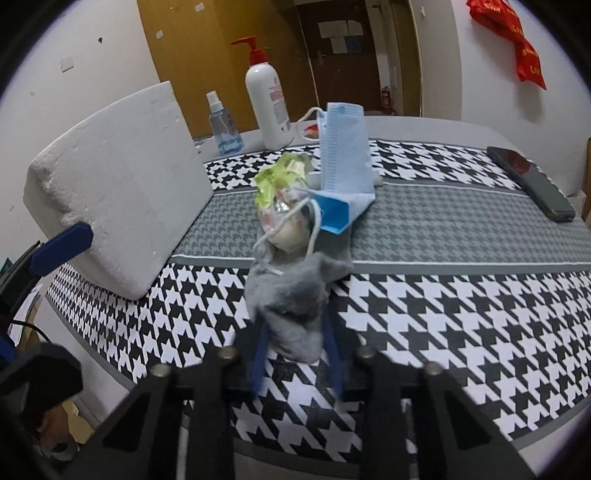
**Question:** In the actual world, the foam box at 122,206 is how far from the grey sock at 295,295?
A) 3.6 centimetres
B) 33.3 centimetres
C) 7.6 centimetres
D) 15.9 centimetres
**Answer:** D

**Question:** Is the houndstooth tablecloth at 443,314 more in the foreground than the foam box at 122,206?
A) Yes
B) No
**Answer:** A

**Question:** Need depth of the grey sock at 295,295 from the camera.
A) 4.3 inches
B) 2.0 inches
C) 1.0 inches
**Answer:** A

